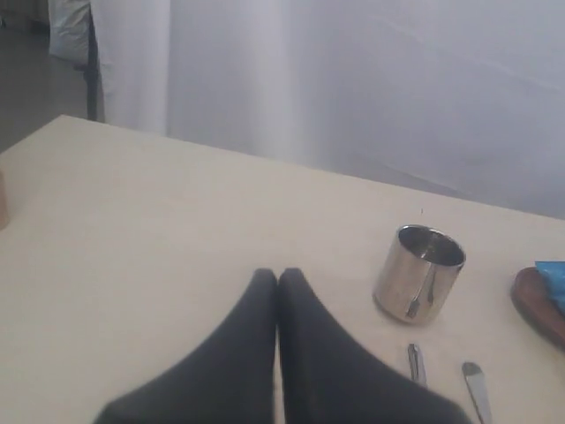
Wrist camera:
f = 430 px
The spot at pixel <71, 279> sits 40 centimetres from the camera.
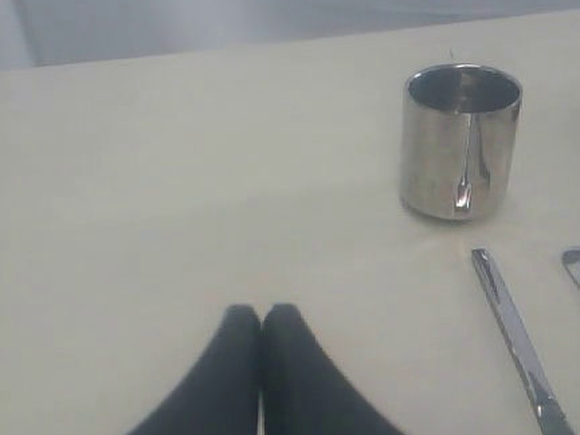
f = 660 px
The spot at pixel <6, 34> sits 84 centimetres from the camera.
